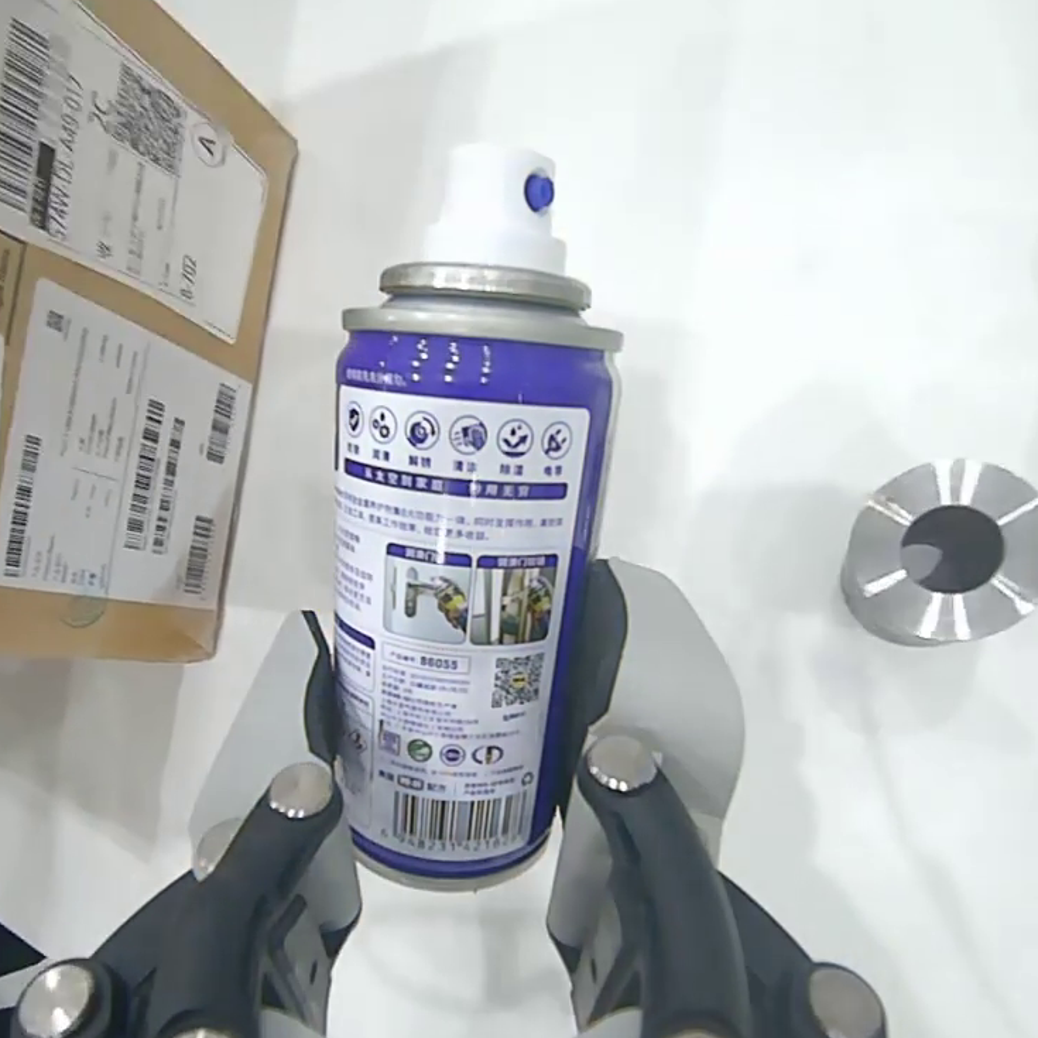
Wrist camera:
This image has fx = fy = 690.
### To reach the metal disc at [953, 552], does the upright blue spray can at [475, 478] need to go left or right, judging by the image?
right

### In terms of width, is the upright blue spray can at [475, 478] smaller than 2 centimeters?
no

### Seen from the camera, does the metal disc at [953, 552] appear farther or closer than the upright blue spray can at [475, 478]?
farther

